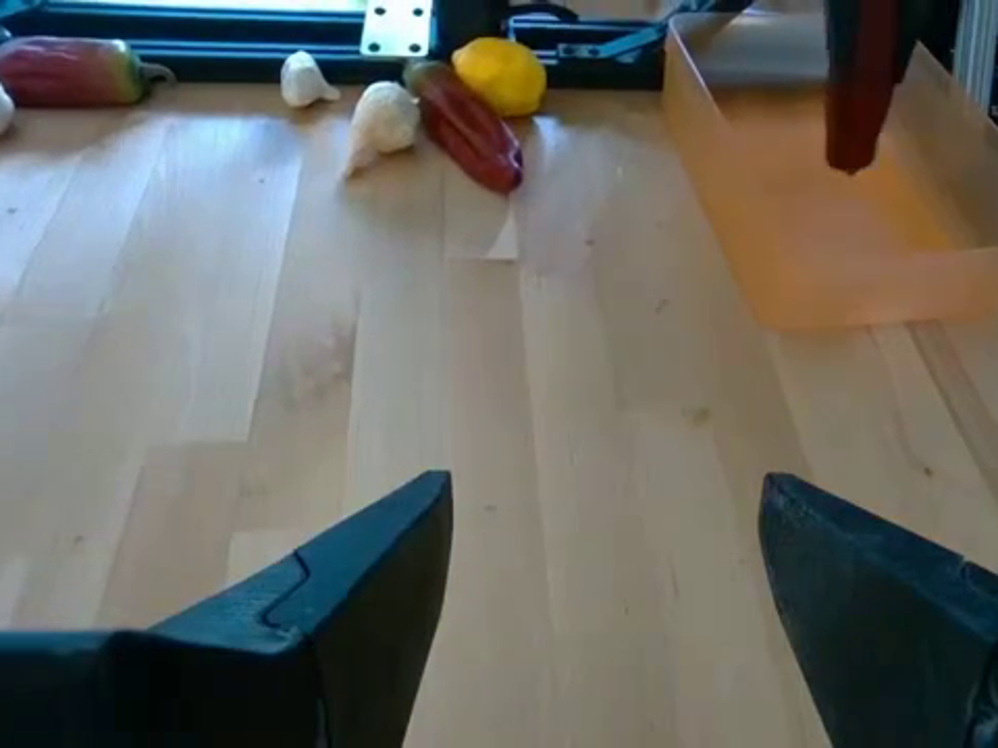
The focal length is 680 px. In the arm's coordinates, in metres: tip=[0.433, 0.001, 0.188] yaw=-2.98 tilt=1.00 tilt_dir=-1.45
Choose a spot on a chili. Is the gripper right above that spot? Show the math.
Chili: pixel (861, 88)
Spot straight below the gripper: (551, 726)
Error right in the picture ≈ 0.153 m
Error up in the picture ≈ 0.280 m
Picture right, in the arm's axes = (cos(yaw), sin(yaw)) = (cos(-2.98), sin(-2.98)) = (-0.987, -0.161)
Picture up, in the arm's axes = (-sin(yaw), cos(yaw)) = (0.161, -0.987)
Move = error right · picture right + error up · picture up = 0.153 · (-0.987, -0.161) + 0.280 · (0.161, -0.987) = (-0.106, -0.301) m
New position = tip + move = (0.433, 0.001) + (-0.106, -0.301) = (0.327, -0.300) m
Length of the move = √((-0.106)² + (-0.301)²) = 0.319 m
Lined up (within 0.02 m)? 0.319 ≥ 0.02, so no
